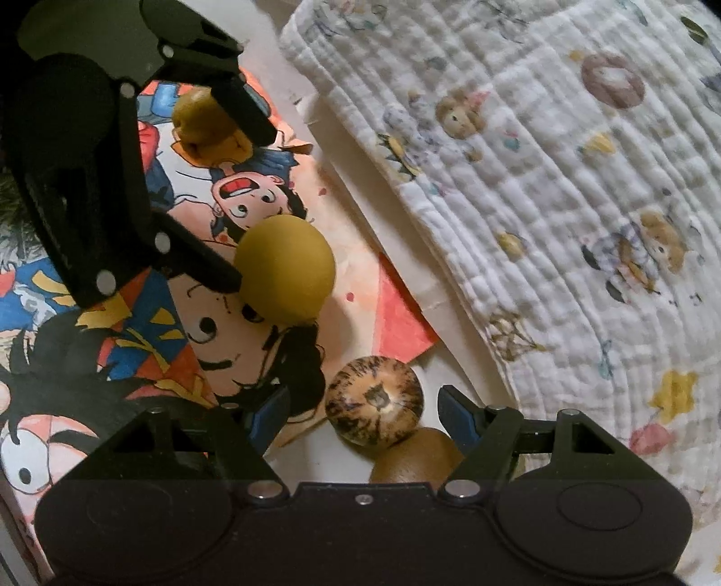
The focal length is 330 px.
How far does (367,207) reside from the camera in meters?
0.229

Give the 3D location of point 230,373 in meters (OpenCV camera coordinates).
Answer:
(-0.069, 0.032, 0.162)

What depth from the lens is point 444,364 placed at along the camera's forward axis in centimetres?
24.1

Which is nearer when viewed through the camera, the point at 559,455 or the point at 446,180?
the point at 559,455

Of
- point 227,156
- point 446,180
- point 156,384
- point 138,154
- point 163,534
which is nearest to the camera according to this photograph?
point 163,534

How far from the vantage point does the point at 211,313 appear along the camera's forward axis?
0.171m

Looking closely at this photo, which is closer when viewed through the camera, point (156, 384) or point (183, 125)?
point (156, 384)

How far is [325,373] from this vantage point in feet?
0.646

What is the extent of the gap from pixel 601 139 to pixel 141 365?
0.249 meters

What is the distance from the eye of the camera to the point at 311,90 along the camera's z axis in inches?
10.25

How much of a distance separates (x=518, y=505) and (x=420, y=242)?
0.182 m

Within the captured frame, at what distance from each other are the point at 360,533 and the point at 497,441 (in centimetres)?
4.7

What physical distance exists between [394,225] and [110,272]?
0.580 ft

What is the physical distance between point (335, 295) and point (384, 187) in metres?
0.081

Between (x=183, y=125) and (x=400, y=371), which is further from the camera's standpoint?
(x=183, y=125)

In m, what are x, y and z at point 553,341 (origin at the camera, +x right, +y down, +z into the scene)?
(0.102, 0.016, 0.162)

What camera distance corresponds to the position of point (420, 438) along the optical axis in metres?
0.168

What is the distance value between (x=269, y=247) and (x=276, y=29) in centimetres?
30.0

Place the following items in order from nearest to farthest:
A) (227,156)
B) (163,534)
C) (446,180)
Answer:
(163,534)
(446,180)
(227,156)

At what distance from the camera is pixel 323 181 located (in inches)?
10.64

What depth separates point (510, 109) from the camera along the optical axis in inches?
5.64

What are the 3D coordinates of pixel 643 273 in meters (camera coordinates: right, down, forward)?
(0.136, -0.018, 0.123)

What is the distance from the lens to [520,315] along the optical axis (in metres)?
0.172
